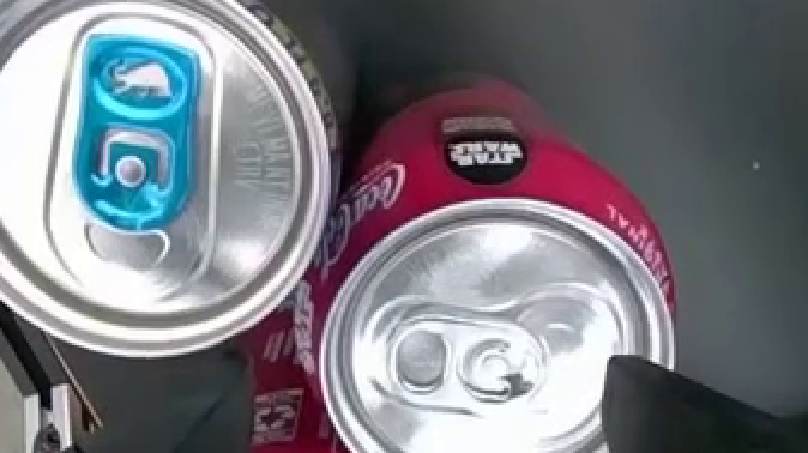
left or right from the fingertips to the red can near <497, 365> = right
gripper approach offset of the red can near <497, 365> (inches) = 0.6
